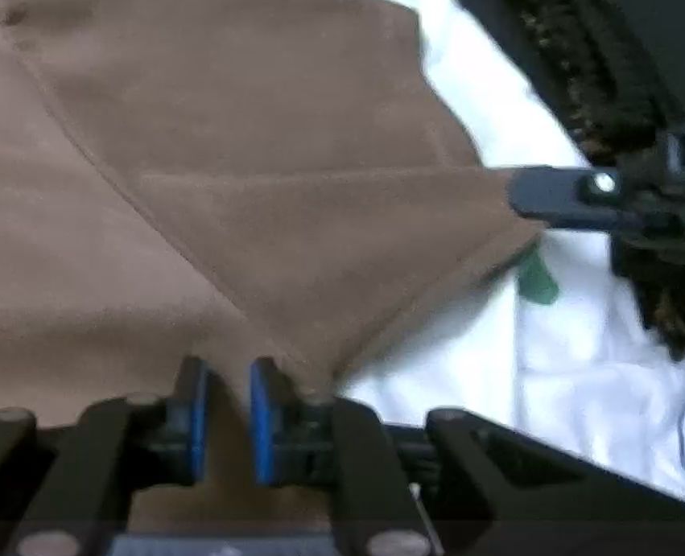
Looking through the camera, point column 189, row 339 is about 16 centimetres away.
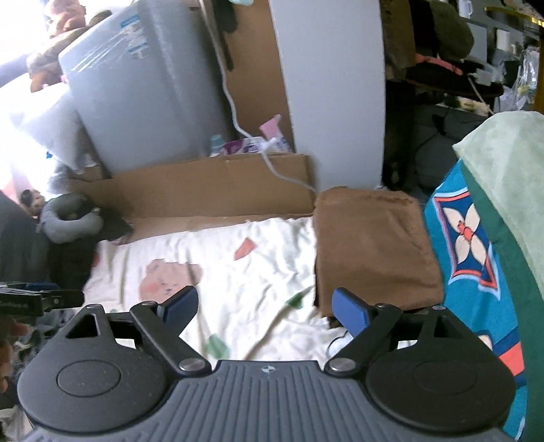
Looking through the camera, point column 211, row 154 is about 82 centimetres away.
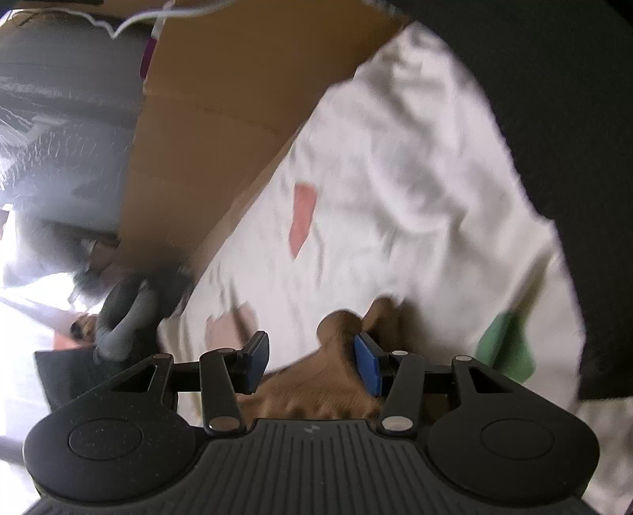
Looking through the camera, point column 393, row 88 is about 20 centimetres away.
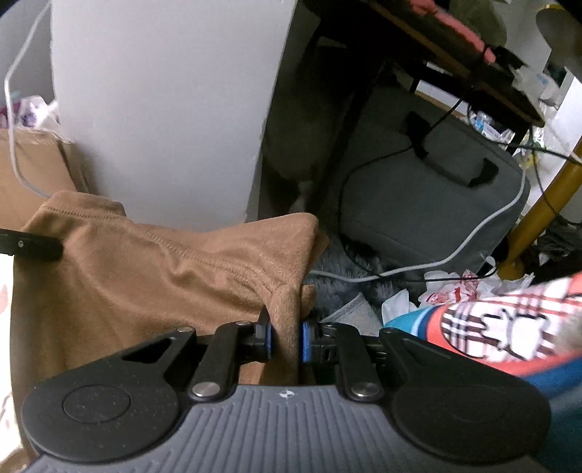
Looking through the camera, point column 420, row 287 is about 45 centimetres away.
